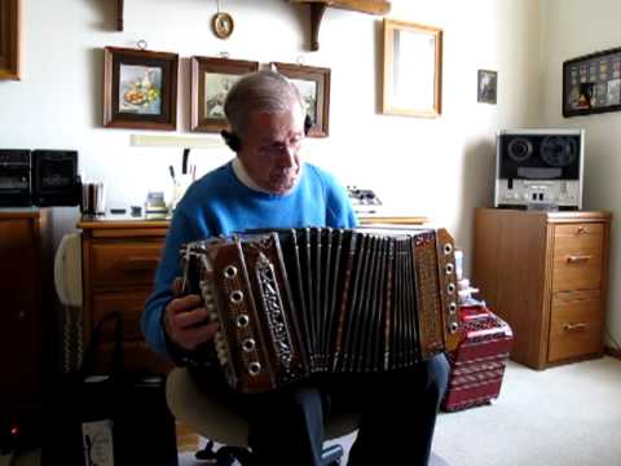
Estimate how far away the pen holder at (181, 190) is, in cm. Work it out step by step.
Opposite edges: (191, 174), (170, 205)
Actual size ≈ 14.5 cm
Apparent size = sqrt((191 - 170)^2 + (205 - 174)^2) = 37 px
Focal length ≈ 490 px
Depth = focal length * actual size / apparent size = 490 * 14.5 / 37 = 192.0 cm
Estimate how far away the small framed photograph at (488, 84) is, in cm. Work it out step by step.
Opposite edges: (487, 69), (486, 103)
Actual size ≈ 17.9 cm
Apparent size = sqrt((487 - 486)^2 + (103 - 69)^2) = 34 px
Depth = focal length * actual size / apparent size = 490 * 17.9 / 34 = 258.0 cm
